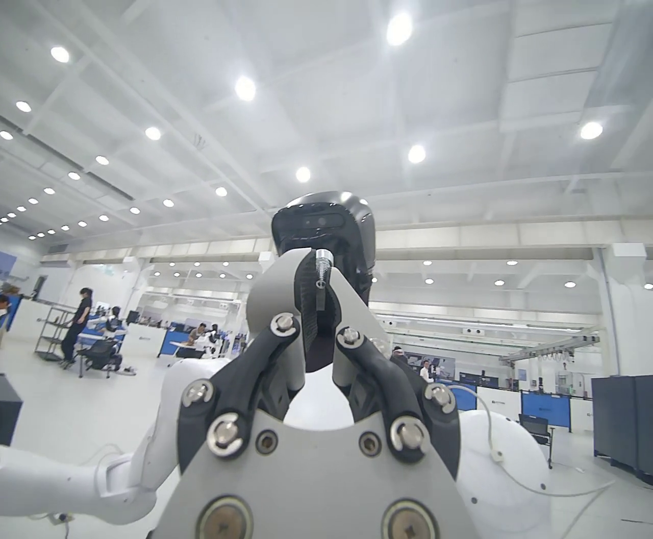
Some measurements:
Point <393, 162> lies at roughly 385 centimeters from the camera.
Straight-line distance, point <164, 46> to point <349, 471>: 434 centimeters.
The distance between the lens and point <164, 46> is 275 centimeters.
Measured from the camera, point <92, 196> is 557 centimeters away.
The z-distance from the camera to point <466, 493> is 23 centimeters.
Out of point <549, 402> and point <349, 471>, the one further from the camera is point <549, 402>.
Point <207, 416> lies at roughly 6 centimeters from the camera.
